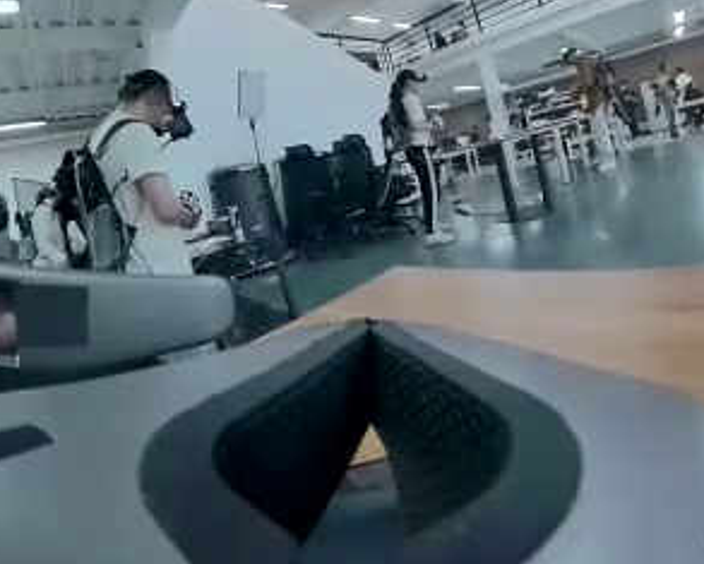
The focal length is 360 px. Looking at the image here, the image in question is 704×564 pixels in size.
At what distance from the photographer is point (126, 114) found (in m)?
1.197

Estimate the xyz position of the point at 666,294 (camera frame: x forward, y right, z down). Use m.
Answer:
(0.581, 0.591, 0.069)

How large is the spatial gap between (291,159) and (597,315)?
353.0cm

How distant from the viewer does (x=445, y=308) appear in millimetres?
877

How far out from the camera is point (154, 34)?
8.405ft

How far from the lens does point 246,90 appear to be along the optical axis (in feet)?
8.870

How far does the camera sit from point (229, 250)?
1.870m

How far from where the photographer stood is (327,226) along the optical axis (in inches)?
156.70

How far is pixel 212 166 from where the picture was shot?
3348mm

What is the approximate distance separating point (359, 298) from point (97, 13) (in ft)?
11.266

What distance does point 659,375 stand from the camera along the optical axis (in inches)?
17.25

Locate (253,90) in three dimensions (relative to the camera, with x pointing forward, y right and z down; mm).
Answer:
(2751, -885, -1593)

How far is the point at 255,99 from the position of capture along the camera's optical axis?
280.4cm

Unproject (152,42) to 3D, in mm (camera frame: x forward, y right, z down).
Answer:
(2561, -1893, -2020)
